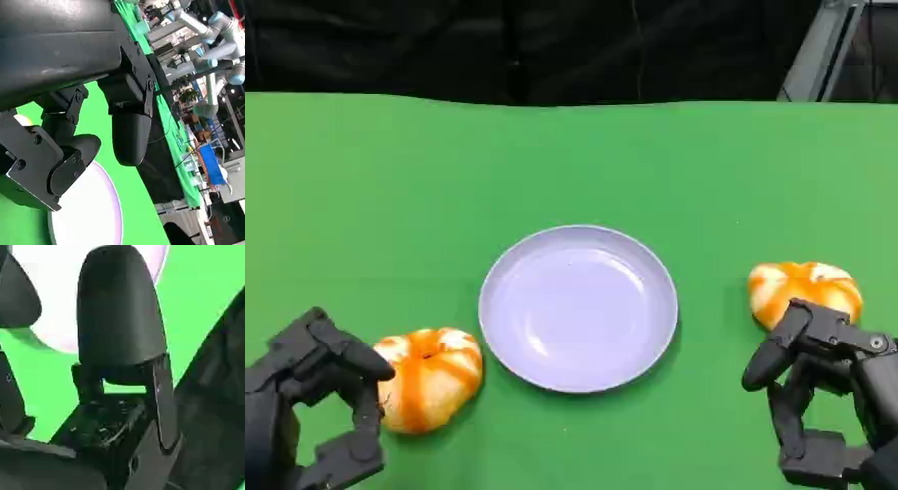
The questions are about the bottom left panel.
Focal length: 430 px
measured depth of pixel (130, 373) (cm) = 12
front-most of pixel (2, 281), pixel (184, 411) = pixel (2, 281)
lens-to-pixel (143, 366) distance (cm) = 12
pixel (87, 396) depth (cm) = 13
